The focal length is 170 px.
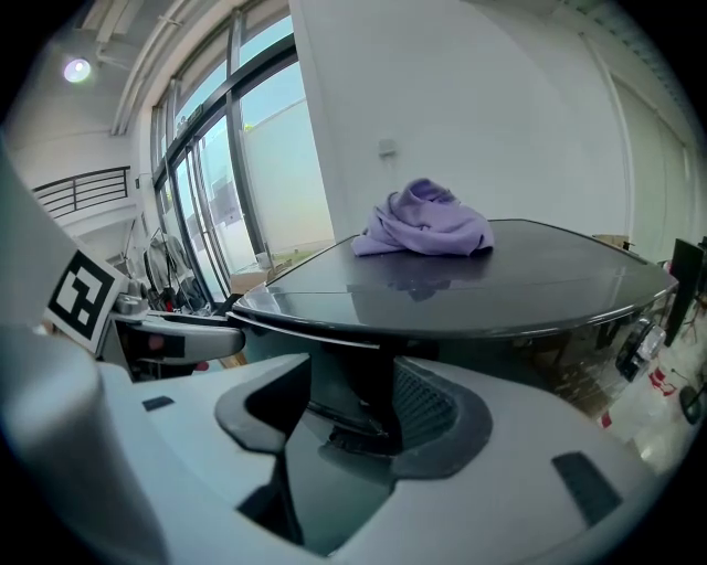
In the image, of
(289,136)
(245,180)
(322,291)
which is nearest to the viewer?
(322,291)

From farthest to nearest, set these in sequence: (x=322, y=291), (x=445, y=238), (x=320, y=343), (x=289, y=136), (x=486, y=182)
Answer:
(x=289, y=136) → (x=486, y=182) → (x=445, y=238) → (x=322, y=291) → (x=320, y=343)

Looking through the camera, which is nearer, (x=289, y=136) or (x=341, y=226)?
(x=341, y=226)

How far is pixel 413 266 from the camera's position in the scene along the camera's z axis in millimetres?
154

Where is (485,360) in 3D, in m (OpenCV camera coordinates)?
(0.077, 0.049, 0.076)

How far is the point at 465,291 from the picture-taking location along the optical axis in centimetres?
10.8

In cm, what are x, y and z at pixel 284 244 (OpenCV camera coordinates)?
(-61.5, -28.7, 140.0)

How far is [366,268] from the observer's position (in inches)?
6.85

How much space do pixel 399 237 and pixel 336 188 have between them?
2.419 ft

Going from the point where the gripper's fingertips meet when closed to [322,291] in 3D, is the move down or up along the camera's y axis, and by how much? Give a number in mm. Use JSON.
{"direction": "up", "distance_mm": 40}

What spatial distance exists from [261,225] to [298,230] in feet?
1.450

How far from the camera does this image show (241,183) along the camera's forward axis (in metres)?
1.244

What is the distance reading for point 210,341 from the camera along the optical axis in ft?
0.367

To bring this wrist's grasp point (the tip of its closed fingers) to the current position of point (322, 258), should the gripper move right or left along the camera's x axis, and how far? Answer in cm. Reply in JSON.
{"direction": "left", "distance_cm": 4.6}

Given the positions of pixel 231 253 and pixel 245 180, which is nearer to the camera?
pixel 245 180

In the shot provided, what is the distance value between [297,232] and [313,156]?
1.971ft

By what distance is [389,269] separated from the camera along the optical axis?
6.19 inches

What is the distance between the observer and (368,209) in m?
0.842

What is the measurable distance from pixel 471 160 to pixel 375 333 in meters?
0.965

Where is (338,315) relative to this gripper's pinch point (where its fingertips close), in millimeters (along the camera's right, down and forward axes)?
(-4, -26, 8)

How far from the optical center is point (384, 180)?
0.765 m

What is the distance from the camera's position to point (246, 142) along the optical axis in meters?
1.128

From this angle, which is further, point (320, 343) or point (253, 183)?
point (253, 183)

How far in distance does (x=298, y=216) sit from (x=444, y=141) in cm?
109.8

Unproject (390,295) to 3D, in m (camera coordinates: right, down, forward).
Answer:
(0.027, 0.014, 0.122)

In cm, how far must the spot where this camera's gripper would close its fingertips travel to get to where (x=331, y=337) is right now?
1.4

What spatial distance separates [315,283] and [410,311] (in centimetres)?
9.7
